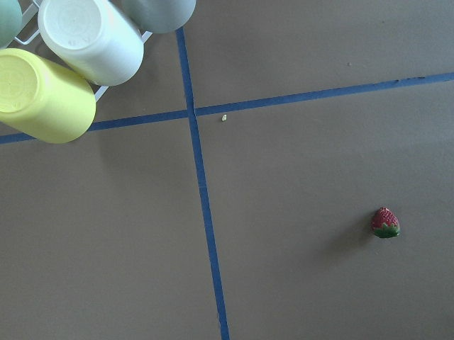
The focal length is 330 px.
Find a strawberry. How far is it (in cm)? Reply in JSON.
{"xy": [385, 222], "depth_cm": 38.6}
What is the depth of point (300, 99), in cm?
41.1
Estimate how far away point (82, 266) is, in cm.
39.6
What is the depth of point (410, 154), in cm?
41.6
